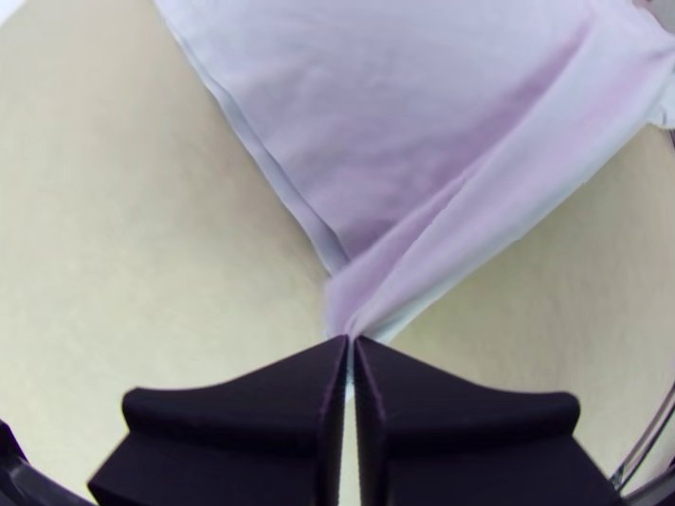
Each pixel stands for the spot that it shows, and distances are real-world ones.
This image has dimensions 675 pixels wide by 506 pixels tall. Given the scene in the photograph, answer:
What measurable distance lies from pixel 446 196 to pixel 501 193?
0.036 meters

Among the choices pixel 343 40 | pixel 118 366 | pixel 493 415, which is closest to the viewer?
pixel 493 415

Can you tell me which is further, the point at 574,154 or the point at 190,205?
the point at 574,154

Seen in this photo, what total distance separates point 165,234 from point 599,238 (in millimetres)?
280

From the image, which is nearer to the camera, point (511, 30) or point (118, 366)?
point (118, 366)

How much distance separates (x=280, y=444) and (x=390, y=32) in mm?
218

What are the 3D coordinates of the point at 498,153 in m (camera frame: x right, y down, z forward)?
(0.093, -0.059, 0.169)

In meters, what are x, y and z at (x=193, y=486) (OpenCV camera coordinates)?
(-0.019, 0.030, 0.031)

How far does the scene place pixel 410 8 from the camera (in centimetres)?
17.7

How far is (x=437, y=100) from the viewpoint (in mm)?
171

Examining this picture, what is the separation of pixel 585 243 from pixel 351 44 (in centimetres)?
20.4

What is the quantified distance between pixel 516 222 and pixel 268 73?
0.541ft

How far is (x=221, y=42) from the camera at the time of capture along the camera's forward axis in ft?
0.524

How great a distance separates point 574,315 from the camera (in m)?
0.176

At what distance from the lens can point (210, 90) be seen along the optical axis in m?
0.157

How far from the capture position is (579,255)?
17.9 centimetres

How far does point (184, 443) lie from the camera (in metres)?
0.038

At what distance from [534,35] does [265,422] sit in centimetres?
28.9

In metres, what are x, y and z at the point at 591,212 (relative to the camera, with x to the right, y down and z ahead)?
(0.182, -0.030, 0.183)

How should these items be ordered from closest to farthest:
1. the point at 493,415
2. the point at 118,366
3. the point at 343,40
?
the point at 493,415
the point at 118,366
the point at 343,40

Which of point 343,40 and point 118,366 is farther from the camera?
point 343,40

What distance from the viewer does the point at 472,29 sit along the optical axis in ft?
0.581

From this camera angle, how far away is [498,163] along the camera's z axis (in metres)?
0.169
